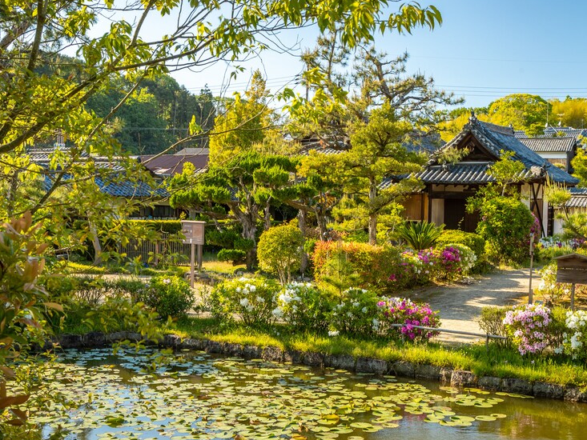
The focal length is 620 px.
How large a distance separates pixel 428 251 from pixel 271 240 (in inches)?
167

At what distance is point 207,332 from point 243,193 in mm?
8716

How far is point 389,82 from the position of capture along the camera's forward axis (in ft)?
67.8

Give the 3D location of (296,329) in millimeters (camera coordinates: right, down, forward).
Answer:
(59, 1865, 10546)

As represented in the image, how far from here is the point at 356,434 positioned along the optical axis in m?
6.42

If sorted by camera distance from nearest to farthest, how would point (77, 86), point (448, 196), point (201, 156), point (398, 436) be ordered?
1. point (77, 86)
2. point (398, 436)
3. point (448, 196)
4. point (201, 156)

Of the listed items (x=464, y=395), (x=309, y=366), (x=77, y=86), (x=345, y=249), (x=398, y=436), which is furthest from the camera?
(x=345, y=249)

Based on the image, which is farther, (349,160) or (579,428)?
(349,160)

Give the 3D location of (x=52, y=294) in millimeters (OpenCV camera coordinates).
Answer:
(-1450, 451, 3803)

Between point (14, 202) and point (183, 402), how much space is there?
405 centimetres

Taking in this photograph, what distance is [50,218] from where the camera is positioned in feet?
12.2

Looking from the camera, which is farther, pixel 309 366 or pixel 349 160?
pixel 349 160

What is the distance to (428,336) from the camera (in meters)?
9.72

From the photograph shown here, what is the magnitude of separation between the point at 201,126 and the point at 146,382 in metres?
5.18

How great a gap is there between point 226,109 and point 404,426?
14.0 ft

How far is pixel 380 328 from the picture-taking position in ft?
32.8

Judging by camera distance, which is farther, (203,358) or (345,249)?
(345,249)

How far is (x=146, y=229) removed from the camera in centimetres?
375

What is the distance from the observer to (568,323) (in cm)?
843

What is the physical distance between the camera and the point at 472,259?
1670 cm

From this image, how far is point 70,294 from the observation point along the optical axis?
11.9 ft

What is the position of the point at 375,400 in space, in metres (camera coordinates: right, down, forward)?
(1.03, 2.25, 7.65)

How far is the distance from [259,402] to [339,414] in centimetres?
104
